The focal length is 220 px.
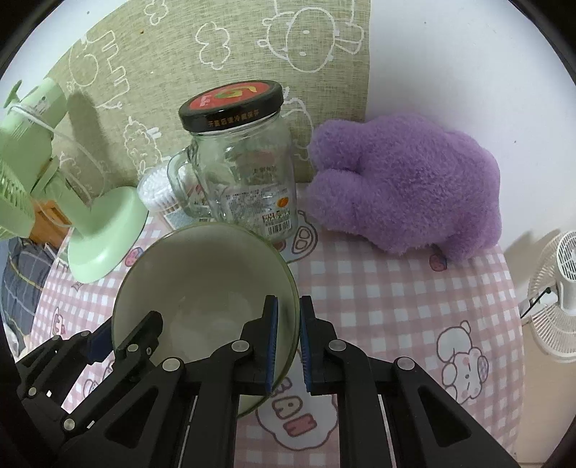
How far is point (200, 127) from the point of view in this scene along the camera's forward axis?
111 mm

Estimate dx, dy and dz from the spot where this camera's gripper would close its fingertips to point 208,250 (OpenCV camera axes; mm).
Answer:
(-58, -34, 25)

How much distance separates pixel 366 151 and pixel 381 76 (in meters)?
0.084

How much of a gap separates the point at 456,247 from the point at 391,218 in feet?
0.270

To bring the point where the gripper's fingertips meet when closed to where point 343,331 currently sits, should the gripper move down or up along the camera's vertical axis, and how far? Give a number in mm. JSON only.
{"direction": "down", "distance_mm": 31}

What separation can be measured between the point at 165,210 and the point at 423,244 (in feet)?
0.802

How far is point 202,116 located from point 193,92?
0.129m

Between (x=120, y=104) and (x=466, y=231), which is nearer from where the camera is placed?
(x=466, y=231)

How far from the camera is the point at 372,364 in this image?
2.86 inches

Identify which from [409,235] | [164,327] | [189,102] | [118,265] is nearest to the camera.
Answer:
[189,102]

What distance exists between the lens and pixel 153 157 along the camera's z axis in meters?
0.253

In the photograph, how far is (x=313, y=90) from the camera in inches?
6.94

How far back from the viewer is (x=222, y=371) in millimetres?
65

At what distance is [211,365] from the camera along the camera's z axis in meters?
0.067

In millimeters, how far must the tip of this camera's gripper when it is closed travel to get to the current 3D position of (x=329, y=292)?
67

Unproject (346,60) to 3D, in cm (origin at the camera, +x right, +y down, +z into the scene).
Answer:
(5.5, -17.1, 14.4)

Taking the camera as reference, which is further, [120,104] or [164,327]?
[120,104]

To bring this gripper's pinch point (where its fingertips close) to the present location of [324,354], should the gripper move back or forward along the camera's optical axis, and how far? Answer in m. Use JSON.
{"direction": "back", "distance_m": 0.053}

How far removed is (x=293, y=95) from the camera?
0.183 meters

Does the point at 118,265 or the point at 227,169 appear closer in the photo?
the point at 227,169

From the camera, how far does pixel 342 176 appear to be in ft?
0.605

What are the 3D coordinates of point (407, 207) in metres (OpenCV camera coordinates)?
(0.100, -0.032, 0.161)

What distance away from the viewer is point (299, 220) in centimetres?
23.2

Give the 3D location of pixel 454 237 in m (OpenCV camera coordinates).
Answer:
(0.159, -0.009, 0.165)

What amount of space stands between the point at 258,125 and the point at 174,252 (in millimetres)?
107

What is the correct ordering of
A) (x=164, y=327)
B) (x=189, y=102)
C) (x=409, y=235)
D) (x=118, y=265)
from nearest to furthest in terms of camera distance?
(x=189, y=102) < (x=164, y=327) < (x=409, y=235) < (x=118, y=265)

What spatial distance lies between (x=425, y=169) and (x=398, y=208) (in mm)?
41
